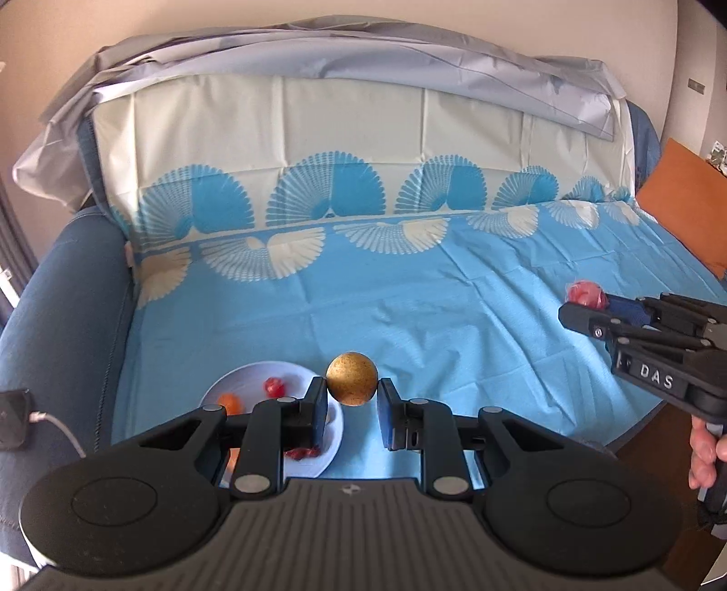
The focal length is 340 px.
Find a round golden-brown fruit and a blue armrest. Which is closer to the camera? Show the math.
Round golden-brown fruit: at (352, 376), depth: about 13.6 cm
Blue armrest: at (64, 337), depth: about 34.1 cm
Comparison: 13.6 < 34.1
Closer to the camera: round golden-brown fruit
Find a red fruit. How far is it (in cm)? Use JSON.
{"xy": [273, 386], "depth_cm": 43.8}
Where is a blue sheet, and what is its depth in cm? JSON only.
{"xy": [458, 321], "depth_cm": 56.2}
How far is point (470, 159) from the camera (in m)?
0.756
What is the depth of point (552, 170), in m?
0.832
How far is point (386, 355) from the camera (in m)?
0.511
